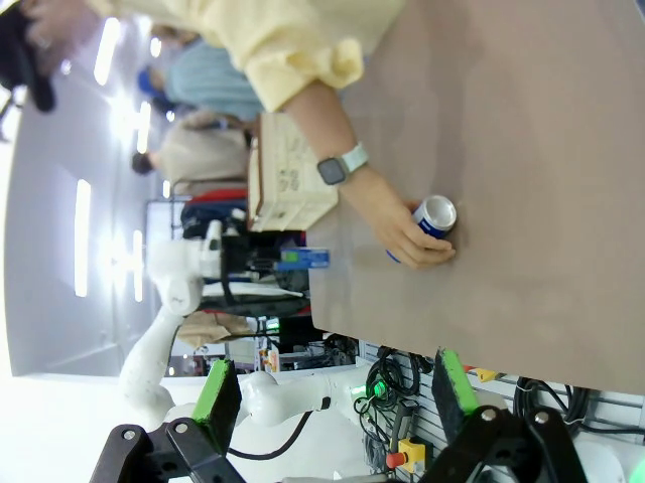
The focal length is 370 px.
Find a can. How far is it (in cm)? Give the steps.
Pixel: (435, 215)
Edges: (421, 202), (451, 228)
Span in the image = √((451 - 421)² + (228 - 202)²) = 40 px
True span ≈ 5.4 cm
Depth = focal length · true span / span in the image = 370 · 5.4 / 40 = 50.0 cm
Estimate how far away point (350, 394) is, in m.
0.98
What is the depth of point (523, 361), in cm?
35.4
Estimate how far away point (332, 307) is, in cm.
103.4
